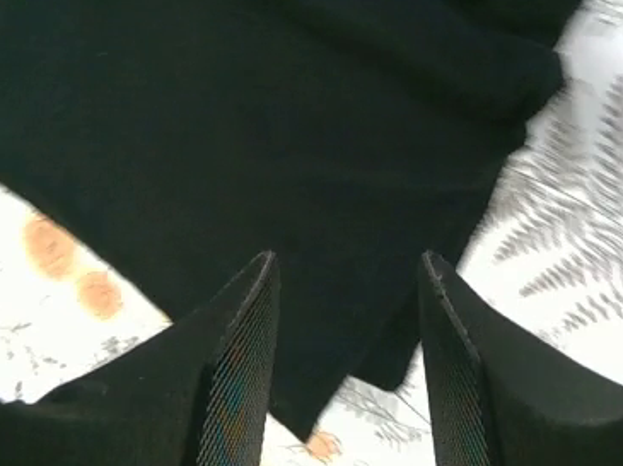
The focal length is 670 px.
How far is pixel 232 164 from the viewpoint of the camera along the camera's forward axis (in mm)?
293

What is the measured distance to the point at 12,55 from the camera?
1.025 ft

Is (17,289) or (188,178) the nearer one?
(188,178)

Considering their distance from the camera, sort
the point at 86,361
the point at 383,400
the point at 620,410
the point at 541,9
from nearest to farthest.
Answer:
the point at 620,410 < the point at 541,9 < the point at 383,400 < the point at 86,361

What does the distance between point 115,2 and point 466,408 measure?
10.24 inches

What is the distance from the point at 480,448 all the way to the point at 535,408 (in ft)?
0.043

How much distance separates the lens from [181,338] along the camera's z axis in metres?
0.100

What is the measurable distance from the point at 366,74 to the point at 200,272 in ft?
0.409

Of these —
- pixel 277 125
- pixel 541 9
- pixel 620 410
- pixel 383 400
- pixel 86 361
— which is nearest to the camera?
pixel 620 410

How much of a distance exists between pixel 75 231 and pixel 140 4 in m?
0.119

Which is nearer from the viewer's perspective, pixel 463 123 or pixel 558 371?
pixel 558 371

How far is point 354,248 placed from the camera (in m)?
0.276

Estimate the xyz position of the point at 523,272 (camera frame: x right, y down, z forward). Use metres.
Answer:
(0.089, 0.016, 0.279)

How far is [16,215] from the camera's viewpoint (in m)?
0.384

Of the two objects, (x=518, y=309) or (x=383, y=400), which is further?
(x=383, y=400)

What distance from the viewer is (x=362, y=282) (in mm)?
276

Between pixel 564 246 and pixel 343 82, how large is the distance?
4.40 inches

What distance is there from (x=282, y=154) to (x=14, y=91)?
0.448 ft

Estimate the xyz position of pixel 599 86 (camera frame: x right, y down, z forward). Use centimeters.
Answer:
(11.2, -5.7, 24.9)

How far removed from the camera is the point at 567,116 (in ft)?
0.842

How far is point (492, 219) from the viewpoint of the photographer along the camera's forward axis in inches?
10.95

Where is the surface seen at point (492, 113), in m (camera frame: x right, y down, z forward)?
(0.068, -0.045, 0.247)

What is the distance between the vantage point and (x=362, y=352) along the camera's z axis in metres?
0.292
